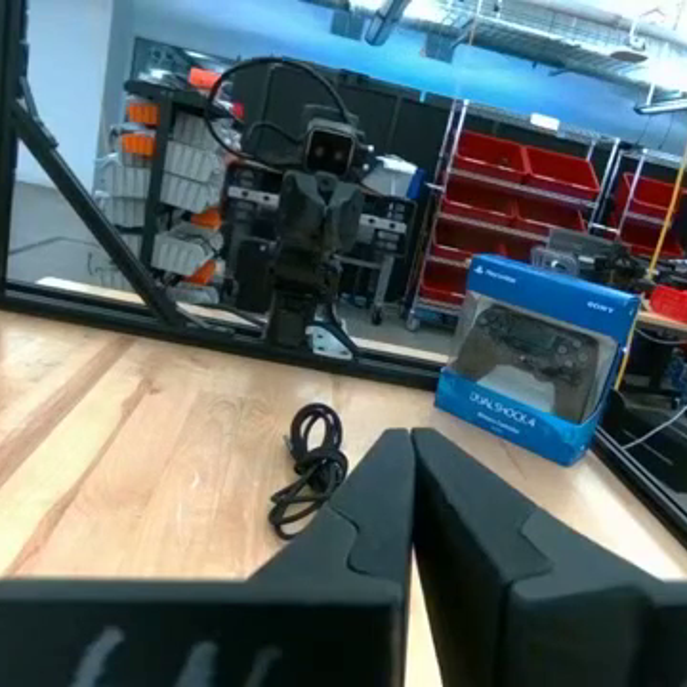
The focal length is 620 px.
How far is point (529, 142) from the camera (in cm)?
393.0
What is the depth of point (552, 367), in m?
0.646
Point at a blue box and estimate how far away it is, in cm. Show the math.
Pixel: (544, 323)
Opposite edges: (508, 440), (558, 273)
Size in the image = √((558 − 508)² + (440 − 273)²) = 174 px
Real size ≈ 18.3 cm
Distance from the camera = focal length × real size / size in the image = 620 × 18.3 / 174 = 65.2 cm
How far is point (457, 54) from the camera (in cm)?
456.1
